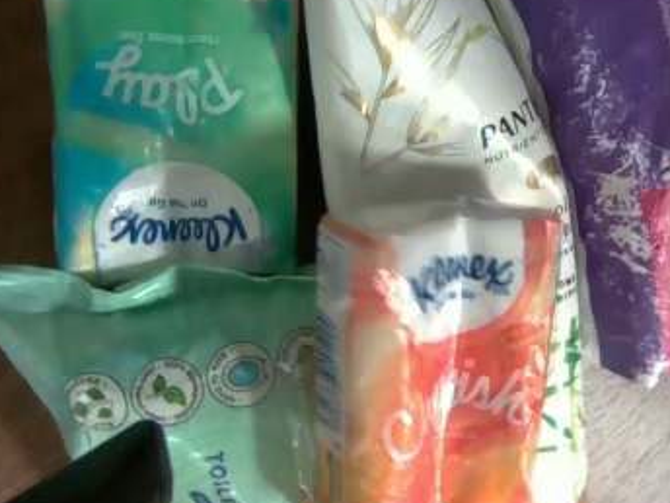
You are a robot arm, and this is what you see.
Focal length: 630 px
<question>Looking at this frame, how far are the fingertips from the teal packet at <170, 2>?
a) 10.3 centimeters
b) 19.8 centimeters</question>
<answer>a)</answer>
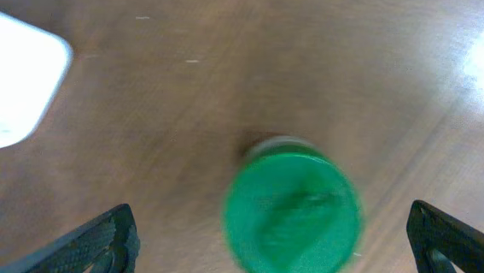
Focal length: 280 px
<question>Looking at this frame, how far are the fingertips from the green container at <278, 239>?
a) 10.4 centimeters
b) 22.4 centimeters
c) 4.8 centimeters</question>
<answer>c)</answer>
